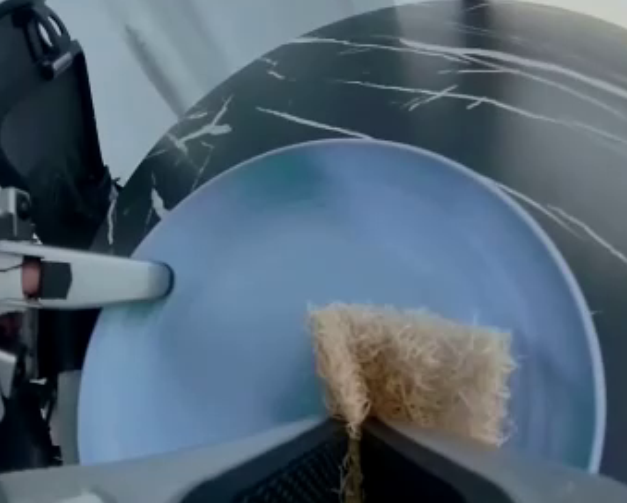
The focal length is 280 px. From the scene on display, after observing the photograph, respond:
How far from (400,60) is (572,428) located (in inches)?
12.82

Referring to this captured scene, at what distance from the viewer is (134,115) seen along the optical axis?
82.4 centimetres

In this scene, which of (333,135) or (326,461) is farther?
(333,135)

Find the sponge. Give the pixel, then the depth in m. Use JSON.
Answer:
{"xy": [420, 365], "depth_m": 0.091}

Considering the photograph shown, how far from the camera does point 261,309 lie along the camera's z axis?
0.500ft

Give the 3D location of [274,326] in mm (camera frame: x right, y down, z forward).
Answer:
(-21, 39, 144)

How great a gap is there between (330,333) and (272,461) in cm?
5.1

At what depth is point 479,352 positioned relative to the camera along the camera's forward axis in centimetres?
8.6

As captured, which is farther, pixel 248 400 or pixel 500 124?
pixel 500 124

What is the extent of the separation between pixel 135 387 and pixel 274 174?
0.509ft

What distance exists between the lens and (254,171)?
0.170m

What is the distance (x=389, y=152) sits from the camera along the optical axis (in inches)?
5.33

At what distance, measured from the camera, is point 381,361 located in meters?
0.097

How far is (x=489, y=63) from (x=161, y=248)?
317 millimetres

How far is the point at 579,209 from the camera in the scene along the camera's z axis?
11.5 centimetres

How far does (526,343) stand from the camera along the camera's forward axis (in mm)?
90

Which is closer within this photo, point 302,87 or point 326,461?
point 326,461

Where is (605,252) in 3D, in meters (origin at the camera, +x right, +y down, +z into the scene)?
(0.150, -0.003, 0.098)
